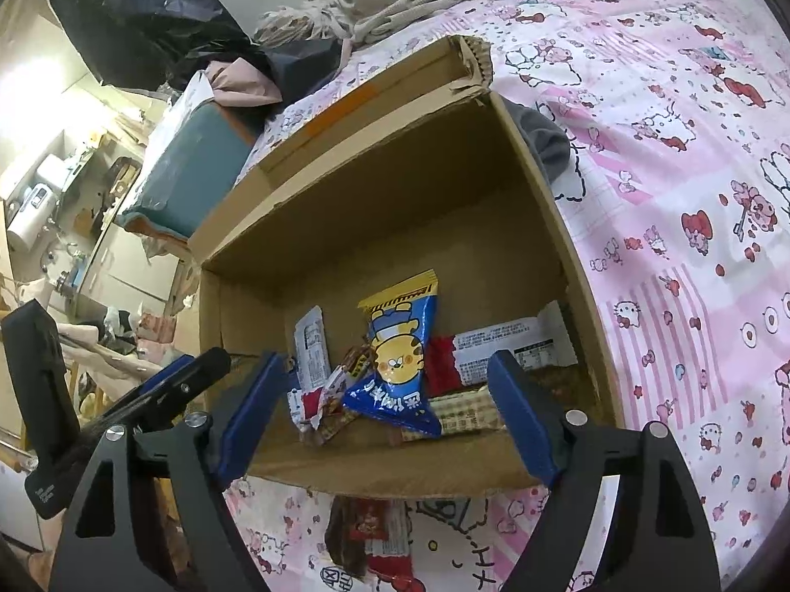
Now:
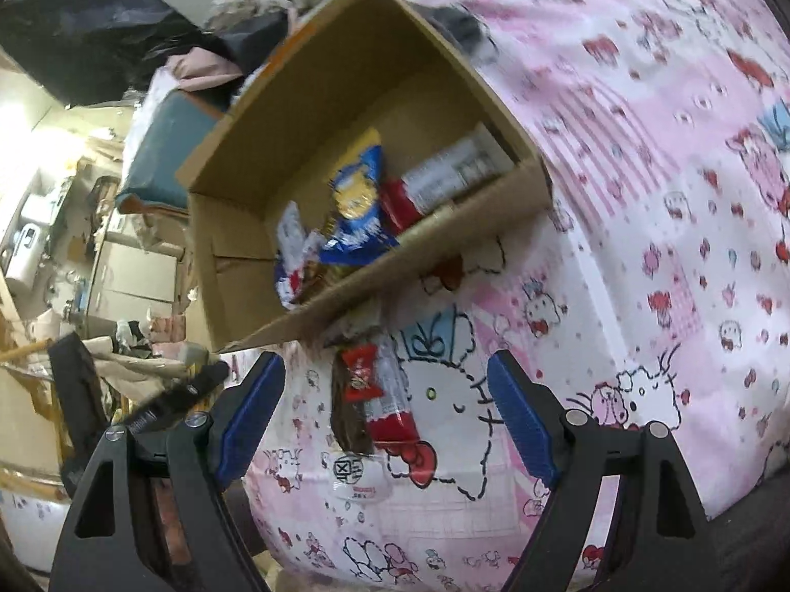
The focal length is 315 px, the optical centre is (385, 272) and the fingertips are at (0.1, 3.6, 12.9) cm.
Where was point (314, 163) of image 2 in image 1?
[350, 268]
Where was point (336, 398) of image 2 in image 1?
[336, 522]
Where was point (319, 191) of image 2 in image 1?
[352, 312]
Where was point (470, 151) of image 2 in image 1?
[535, 332]
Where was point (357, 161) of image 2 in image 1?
[405, 307]
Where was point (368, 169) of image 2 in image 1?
[418, 326]
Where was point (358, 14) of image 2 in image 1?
[452, 119]
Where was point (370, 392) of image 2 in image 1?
[374, 536]
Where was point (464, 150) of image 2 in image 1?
[528, 330]
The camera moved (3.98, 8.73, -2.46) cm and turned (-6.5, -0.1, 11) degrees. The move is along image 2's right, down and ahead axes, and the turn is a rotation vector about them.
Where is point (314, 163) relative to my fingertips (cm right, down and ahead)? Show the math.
Same point in image 1: (350, 268)
Lens distortion: too large to triangulate
Depth by eye: about 31.8 cm
Right of the camera: about -7.6 cm
Down from the camera: about -11.7 cm
From the fingertips = (right, down, depth) - fingertips = (-7.6, -11.7, 31.8) - (0.1, 3.6, 12.9) = (-7.7, -15.3, 18.9) cm
If I closed now, would that point be between the fingertips? no
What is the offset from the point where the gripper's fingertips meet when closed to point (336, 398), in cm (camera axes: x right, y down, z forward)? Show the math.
Same point in image 1: (336, 522)
Lens distortion: too large to triangulate
Depth by eye: about 25.0 cm
Right of the camera: about -4.1 cm
Down from the camera: about 10.7 cm
From the fingertips = (right, down, depth) - fingertips = (-4.1, 10.7, 25.0) - (0.1, 3.6, 12.9) = (-4.2, 7.1, 12.1) cm
If I closed now, would that point be between the fingertips? no
